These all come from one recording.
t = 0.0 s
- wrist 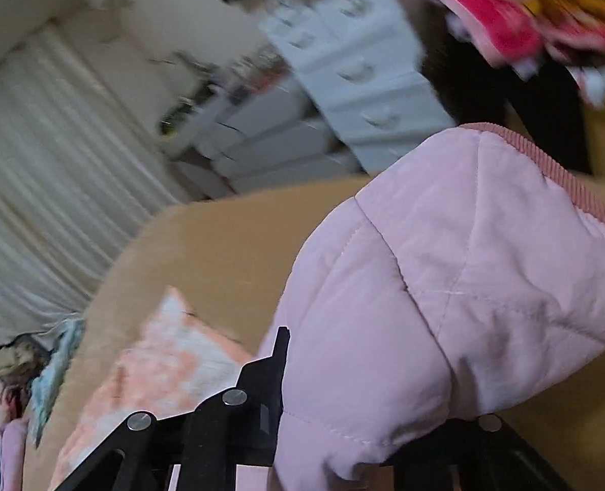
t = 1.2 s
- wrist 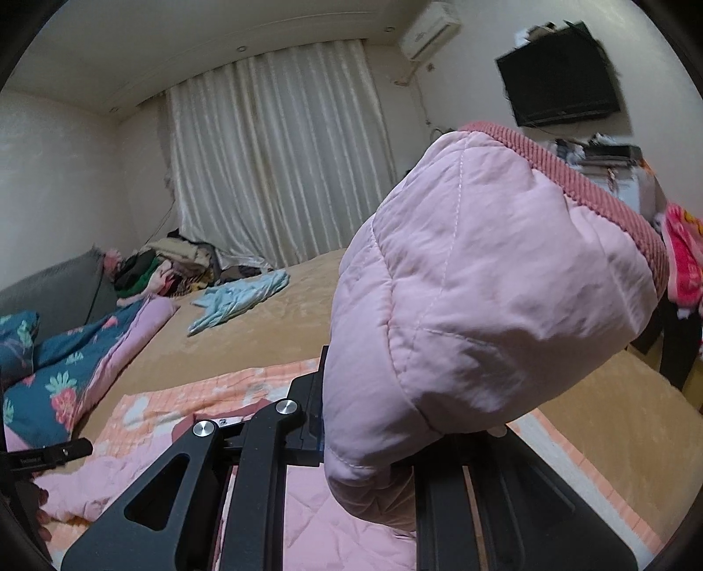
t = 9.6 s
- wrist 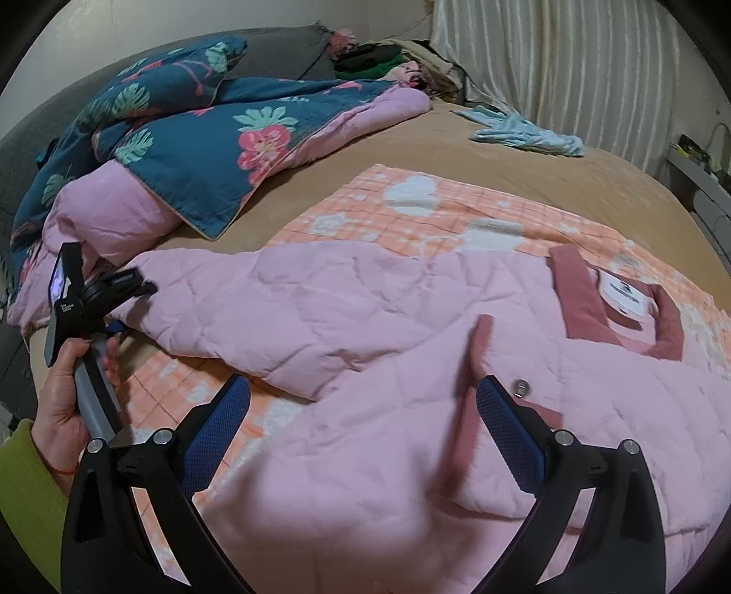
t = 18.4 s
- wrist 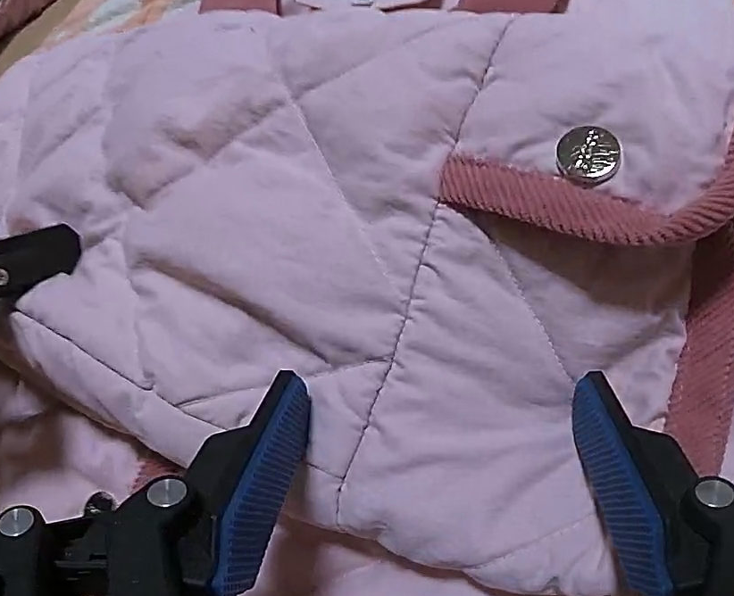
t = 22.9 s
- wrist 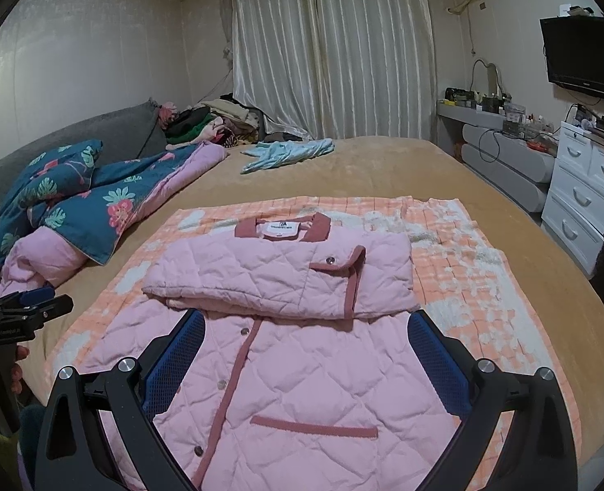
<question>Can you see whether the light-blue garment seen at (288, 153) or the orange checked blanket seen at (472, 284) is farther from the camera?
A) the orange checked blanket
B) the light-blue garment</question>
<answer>B</answer>
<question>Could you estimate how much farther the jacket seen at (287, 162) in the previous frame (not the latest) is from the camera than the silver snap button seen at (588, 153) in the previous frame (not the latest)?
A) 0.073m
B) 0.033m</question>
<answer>B</answer>
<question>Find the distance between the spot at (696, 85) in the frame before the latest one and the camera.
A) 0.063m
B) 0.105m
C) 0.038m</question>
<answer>B</answer>
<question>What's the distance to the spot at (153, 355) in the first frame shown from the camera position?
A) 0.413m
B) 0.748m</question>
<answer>A</answer>
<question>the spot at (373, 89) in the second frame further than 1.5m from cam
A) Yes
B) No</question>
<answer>A</answer>
